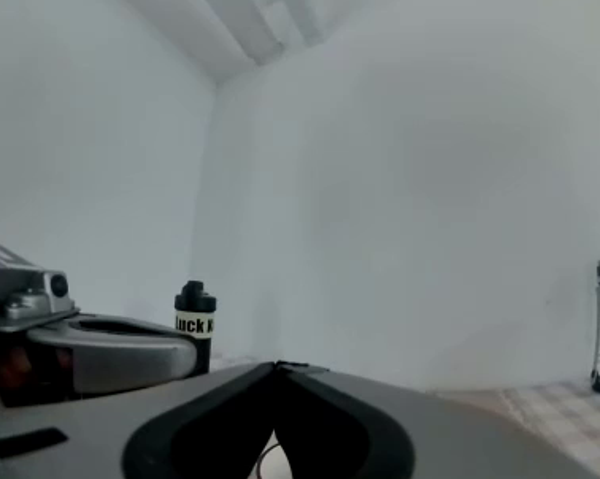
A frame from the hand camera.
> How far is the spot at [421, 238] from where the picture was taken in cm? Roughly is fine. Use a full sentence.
Looking through the camera, the spot at [421, 238] is about 53 centimetres away.
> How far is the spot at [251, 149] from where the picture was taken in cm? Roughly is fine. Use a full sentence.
Looking through the camera, the spot at [251, 149] is about 79 centimetres away.
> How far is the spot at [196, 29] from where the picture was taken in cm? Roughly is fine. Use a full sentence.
Looking through the camera, the spot at [196, 29] is about 71 centimetres away.
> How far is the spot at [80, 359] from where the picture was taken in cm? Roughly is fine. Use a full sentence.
Looking through the camera, the spot at [80, 359] is about 9 centimetres away.
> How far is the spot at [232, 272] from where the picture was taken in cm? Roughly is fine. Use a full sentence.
Looking through the camera, the spot at [232, 272] is about 71 centimetres away.
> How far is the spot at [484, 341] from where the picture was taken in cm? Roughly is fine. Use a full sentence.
Looking through the camera, the spot at [484, 341] is about 43 centimetres away.
